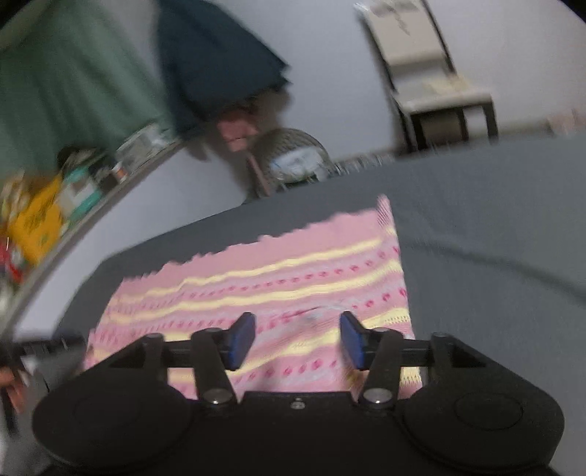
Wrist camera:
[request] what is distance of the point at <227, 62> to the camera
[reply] about 920 mm
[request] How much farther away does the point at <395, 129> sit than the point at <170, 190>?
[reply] about 288 mm
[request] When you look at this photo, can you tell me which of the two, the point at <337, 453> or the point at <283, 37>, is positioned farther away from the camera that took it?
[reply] the point at <283, 37>
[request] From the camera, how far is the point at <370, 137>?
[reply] about 1461 mm
